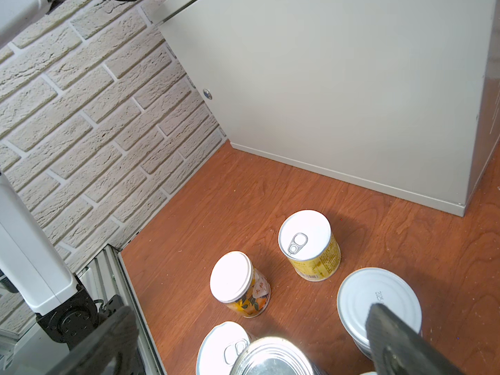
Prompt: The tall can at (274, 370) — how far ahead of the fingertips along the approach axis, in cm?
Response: about 5.1 cm

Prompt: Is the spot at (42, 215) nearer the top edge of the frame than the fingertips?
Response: yes

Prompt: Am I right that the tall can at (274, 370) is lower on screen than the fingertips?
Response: yes

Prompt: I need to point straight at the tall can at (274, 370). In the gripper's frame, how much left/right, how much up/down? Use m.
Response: right: 0.022 m, down: 0.137 m

